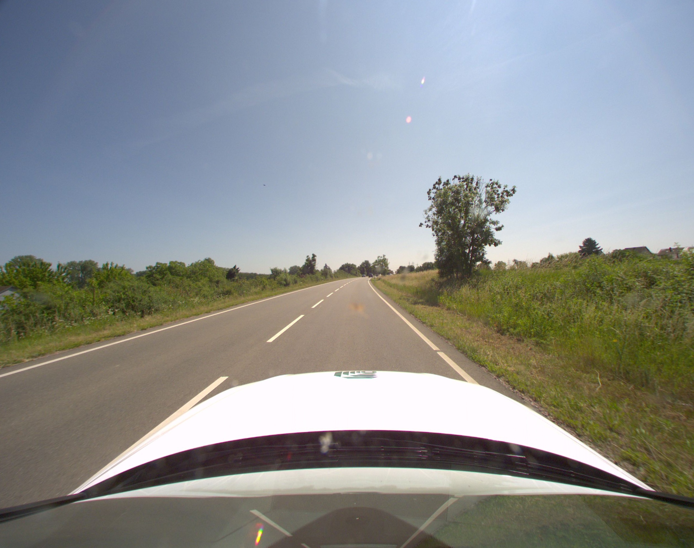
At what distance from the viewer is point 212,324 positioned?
805cm

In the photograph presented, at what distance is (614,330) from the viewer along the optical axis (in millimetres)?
4253

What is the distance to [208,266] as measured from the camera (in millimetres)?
62037

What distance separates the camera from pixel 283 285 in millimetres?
33949

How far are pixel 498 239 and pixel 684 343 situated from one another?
12589 millimetres

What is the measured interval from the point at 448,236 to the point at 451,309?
8789 mm

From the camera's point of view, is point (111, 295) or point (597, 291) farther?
point (111, 295)

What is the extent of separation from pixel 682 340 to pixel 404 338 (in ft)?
13.7

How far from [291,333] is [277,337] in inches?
18.8

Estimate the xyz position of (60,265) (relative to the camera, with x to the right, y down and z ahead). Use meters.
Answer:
(-52.94, -1.20, 47.12)

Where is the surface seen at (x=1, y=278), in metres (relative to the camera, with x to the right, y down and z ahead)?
(-54.59, 0.87, 40.44)

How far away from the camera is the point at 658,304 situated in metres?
5.13

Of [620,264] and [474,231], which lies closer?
[620,264]

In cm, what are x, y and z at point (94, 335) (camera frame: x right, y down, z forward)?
(-663, 161, 670)

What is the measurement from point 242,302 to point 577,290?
558 inches

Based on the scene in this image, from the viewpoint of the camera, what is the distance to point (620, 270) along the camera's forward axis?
24.4 ft

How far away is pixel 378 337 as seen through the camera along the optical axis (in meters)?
6.16

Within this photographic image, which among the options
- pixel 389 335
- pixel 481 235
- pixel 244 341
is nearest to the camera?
pixel 244 341

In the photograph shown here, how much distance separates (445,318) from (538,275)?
4.56m

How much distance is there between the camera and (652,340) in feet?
13.6

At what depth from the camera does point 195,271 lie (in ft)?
194

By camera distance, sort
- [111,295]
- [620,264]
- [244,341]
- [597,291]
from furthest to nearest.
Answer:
[111,295]
[620,264]
[597,291]
[244,341]

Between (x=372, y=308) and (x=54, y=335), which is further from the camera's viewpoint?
(x=372, y=308)
